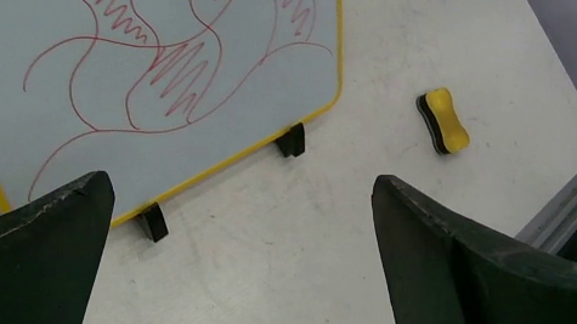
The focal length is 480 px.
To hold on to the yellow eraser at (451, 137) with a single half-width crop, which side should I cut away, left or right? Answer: left
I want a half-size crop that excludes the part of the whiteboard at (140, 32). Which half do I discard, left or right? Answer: left
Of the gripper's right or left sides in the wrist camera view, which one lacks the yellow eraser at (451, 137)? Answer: left
